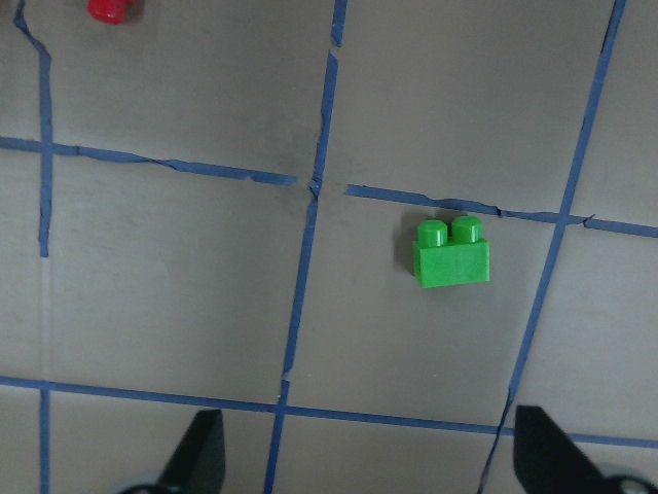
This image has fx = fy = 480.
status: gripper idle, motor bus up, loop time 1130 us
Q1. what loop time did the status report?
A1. 1130 us

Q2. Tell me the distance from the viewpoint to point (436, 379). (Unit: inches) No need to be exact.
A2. 20 inches.

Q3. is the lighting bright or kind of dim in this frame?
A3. kind of dim

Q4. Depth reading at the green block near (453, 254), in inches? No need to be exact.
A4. 17 inches.

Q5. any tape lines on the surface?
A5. Yes, there are strips of tape forming a rough grid.

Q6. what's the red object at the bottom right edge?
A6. it's at the top left, not bottom right

